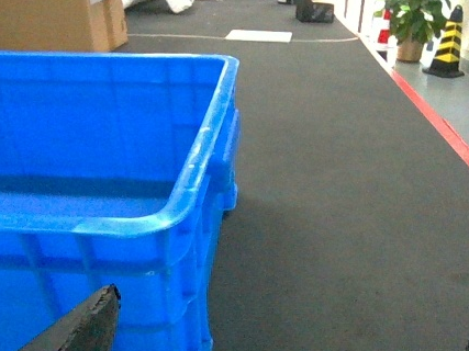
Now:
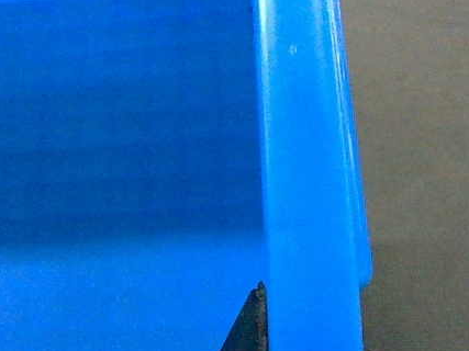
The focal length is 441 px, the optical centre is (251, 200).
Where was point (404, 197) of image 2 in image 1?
[311, 173]
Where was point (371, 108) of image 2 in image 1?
[298, 128]
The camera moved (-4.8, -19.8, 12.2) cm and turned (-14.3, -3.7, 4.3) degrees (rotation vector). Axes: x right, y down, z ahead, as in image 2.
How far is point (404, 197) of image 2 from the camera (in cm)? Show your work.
Same point in image 1: (311, 173)
Lens distortion: small
Corrected for the turn = (311, 173) rotated by (14.3, 3.7, -4.3) degrees = (338, 52)
Parallax in y = 52 - 197 = -145 px
Pixels from centre = 52 - 200 = -148 px
Depth = (focal length · move down - pixels from centre · move ahead) / parallax = (441 · (-19.8) - (-148) · 12.2) / (-145) = (-8731.8 - (-1805.6)) / (-145) = -6926.2 / (-145) = 47.8 cm
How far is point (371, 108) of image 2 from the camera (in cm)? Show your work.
Same point in image 1: (298, 128)
Lens distortion: small
Corrected for the turn = (298, 128) rotated by (14.3, 3.7, -4.3) degrees = (322, 1)
Parallax in y = 1 - 108 = -107 px
Pixels from centre = 1 - 200 = -199 px
Depth = (focal length · move down - pixels from centre · move ahead) / parallax = (441 · (-19.8) - (-199) · 12.2) / (-107) = (-8731.8 - (-2427.8)) / (-107) = -6304 / (-107) = 58.9 cm
